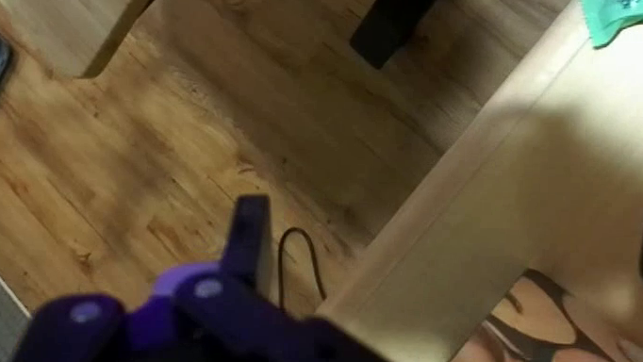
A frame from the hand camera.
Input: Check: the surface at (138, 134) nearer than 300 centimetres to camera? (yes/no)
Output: yes
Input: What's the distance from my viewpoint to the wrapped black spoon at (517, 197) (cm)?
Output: wrapped black spoon not visible
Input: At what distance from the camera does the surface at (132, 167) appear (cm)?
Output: 157 centimetres
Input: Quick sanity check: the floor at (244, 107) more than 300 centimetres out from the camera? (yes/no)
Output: no
